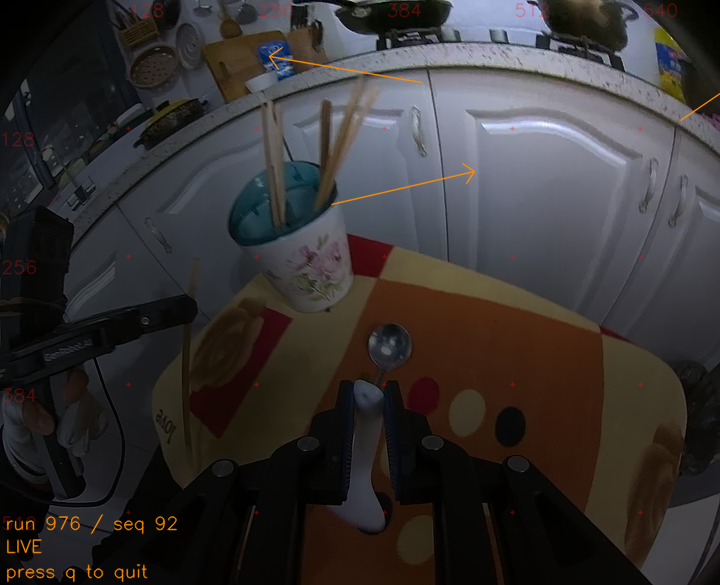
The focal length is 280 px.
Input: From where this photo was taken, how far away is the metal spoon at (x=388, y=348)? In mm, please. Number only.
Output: 244
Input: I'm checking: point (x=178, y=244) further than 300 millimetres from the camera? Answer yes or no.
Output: Yes.
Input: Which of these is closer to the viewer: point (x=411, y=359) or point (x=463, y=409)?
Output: point (x=463, y=409)
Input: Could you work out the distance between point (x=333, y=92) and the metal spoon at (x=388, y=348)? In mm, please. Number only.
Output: 561
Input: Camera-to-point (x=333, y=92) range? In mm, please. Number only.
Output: 448
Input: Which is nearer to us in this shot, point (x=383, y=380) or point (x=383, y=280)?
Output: point (x=383, y=380)
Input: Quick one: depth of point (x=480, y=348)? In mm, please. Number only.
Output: 240
